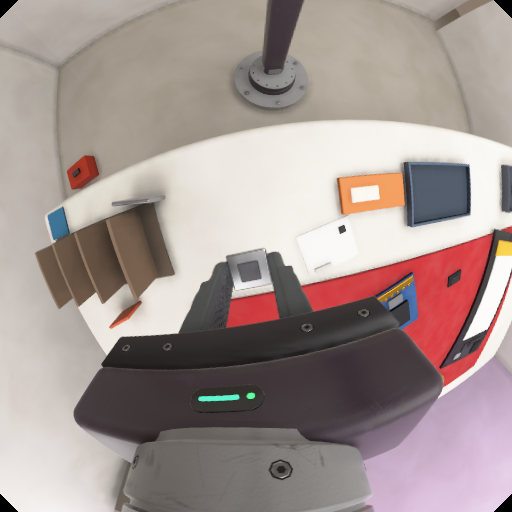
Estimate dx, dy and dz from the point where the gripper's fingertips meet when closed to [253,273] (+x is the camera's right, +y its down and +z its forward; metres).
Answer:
(0.003, 0.003, -0.006)

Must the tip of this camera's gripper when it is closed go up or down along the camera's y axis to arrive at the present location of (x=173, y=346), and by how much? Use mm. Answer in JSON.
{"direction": "down", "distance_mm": 21}

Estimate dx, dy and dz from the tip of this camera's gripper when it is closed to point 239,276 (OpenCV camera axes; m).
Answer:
(-0.009, 0.006, -0.003)

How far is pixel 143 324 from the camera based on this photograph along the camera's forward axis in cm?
35.9

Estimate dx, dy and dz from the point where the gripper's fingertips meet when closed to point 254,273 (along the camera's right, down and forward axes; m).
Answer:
(0.004, 0.003, -0.006)

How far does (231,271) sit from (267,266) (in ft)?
0.103

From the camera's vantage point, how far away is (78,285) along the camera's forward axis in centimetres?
25.7

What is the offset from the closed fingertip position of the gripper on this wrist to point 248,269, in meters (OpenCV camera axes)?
(-0.001, 0.000, -0.008)

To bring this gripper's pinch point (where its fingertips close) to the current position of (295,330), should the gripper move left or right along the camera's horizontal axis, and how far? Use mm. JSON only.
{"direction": "right", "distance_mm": 19}

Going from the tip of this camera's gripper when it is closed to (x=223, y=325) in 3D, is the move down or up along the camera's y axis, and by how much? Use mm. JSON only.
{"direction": "down", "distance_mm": 31}

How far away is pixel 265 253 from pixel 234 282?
0.038 metres

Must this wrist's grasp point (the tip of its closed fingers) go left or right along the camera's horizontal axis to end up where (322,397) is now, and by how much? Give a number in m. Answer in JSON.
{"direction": "right", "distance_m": 0.021}

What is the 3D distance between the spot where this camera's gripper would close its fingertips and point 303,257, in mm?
152

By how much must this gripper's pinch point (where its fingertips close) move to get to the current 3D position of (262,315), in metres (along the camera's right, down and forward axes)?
(0.016, 0.088, 0.157)

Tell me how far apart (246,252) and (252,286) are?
0.105 feet

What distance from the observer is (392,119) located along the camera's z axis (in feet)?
2.765

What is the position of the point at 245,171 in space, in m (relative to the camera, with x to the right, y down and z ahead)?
(-0.014, -0.117, 0.275)

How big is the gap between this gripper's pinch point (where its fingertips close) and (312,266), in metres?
0.164

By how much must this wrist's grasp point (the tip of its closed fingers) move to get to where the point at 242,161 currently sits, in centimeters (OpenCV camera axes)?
(-1.3, -14.2, 8.5)

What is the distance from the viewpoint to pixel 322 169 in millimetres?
274
